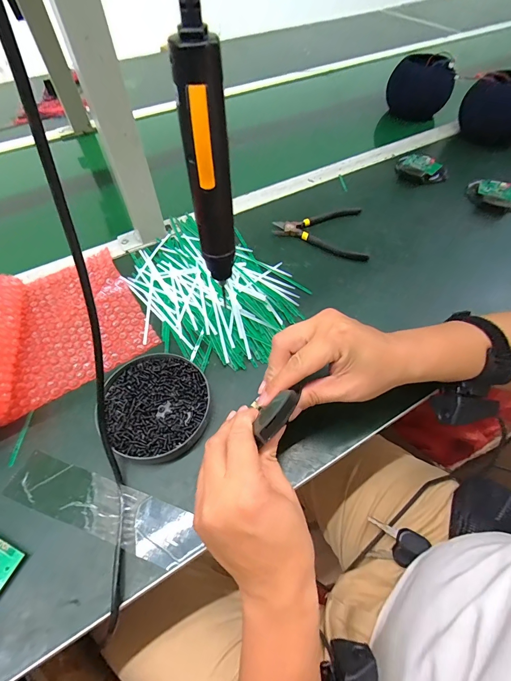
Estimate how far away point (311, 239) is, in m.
0.503
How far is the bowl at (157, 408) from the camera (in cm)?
34.3
